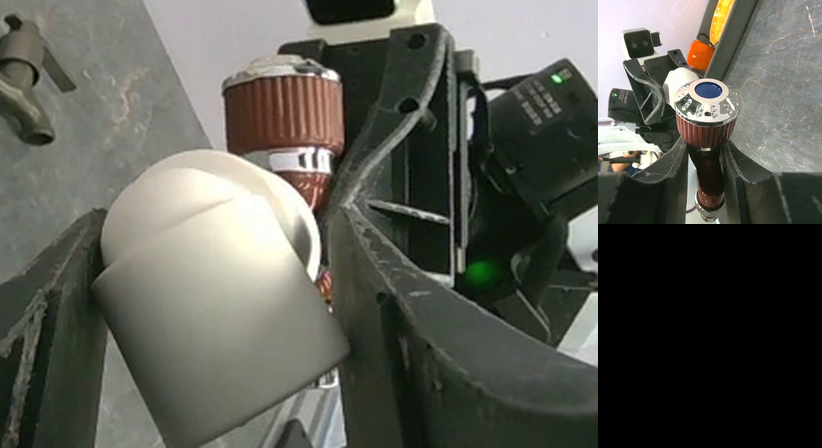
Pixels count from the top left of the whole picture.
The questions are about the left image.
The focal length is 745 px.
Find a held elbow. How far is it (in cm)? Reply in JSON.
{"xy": [185, 335], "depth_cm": 11.5}
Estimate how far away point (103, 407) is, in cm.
41.1
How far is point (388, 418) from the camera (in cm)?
9.5
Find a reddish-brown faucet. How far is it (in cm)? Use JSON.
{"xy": [284, 110], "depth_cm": 22.6}
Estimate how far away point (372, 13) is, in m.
0.326
